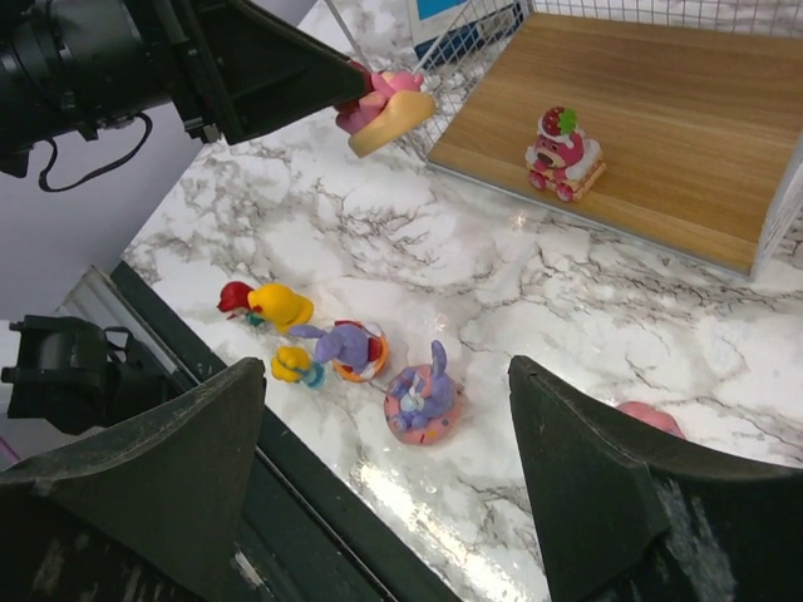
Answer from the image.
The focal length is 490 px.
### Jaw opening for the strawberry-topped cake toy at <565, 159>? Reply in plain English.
Somewhere near 5.9cm.

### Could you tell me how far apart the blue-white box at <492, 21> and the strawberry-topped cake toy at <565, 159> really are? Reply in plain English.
They're about 23.4cm apart.

